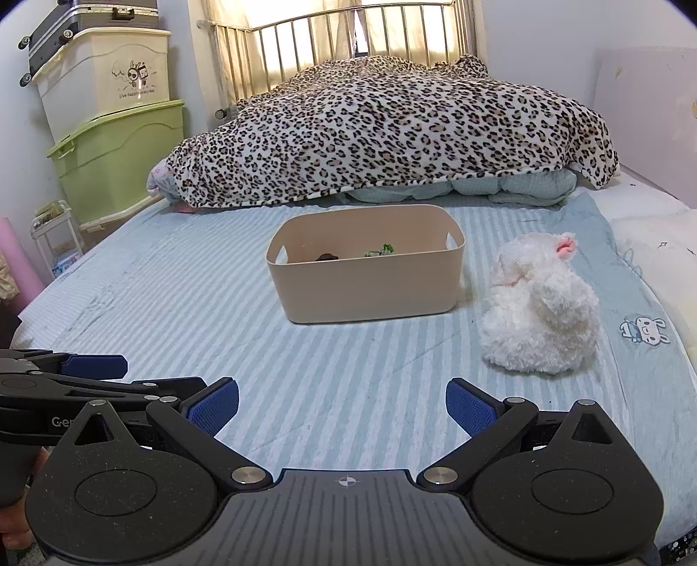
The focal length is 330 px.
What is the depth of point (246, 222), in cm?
89.4
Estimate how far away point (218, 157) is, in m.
0.930
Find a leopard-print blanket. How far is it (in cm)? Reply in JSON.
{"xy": [361, 122], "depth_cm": 76.9}
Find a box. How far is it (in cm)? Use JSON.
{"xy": [103, 163], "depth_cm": 95.2}
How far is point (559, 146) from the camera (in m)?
0.642
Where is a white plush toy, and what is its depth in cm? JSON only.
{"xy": [540, 323], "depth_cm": 33.4}
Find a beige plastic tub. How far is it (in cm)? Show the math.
Position in the image: (414, 281)
Endpoints: (270, 270), (462, 256)
Size in pixels = sqrt((462 - 270)^2 + (270 - 256)^2) = 193 px
Real size ≈ 26.9 cm
Distance = focal length * real size / size in pixels = 330 * 26.9 / 193 = 46.0 cm
